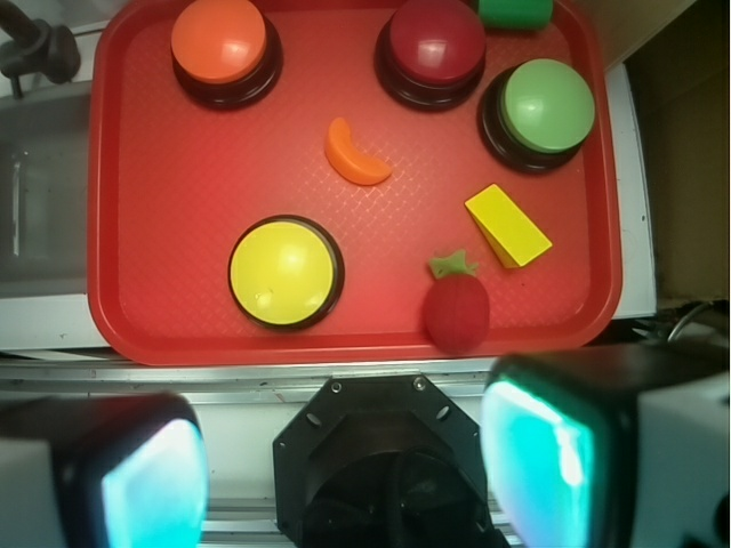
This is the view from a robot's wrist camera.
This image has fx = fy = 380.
Does a 6 cm opening suffice to grasp the yellow button across its width? (yes/no) -> no
How far back from the lens is the yellow button? A rough figure will do. -> 25 cm
